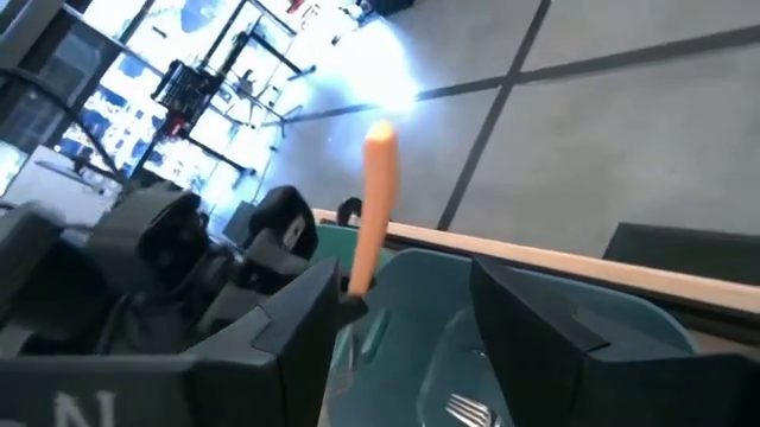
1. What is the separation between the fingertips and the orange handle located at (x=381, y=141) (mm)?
61 mm
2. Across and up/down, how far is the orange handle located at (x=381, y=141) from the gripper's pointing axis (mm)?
left: 10 mm, up: 29 mm
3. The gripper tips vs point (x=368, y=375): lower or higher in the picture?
higher
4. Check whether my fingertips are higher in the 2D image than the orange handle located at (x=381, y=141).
no
